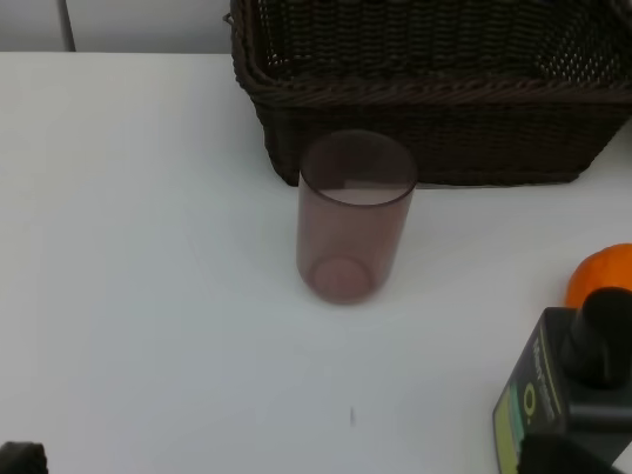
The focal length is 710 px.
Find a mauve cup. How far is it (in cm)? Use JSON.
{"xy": [353, 218], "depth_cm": 39.9}
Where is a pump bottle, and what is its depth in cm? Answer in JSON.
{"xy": [567, 399], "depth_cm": 30.5}
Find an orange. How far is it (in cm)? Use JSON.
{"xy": [606, 276], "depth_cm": 43.0}
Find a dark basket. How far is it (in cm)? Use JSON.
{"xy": [434, 84], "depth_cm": 46.0}
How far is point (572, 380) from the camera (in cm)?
31.1
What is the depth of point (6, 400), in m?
0.42
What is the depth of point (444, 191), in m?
0.55
